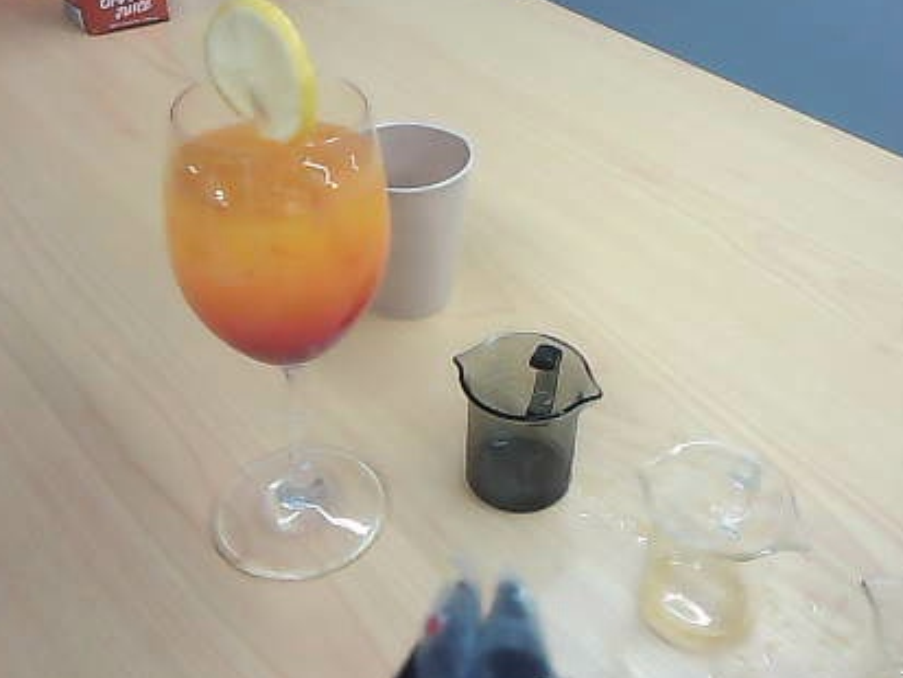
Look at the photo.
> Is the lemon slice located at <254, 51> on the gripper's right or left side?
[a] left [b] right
[a]
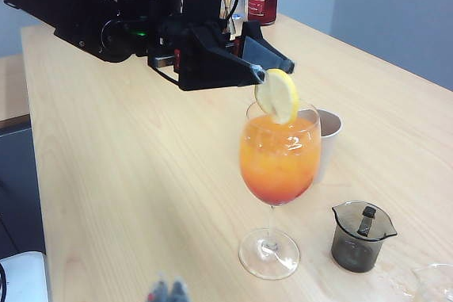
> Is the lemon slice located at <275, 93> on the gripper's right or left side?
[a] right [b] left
[a]
